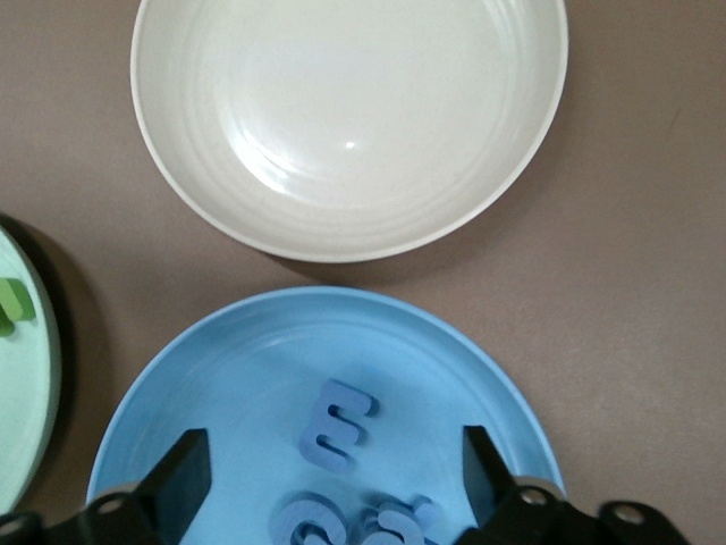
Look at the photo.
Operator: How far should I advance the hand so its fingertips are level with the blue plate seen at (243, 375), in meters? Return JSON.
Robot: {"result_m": 0.04}
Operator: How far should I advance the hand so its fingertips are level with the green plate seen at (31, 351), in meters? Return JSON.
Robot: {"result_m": 0.05}
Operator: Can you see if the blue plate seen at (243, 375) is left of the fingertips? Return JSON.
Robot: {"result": true}
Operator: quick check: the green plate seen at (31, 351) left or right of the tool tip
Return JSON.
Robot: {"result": "left"}
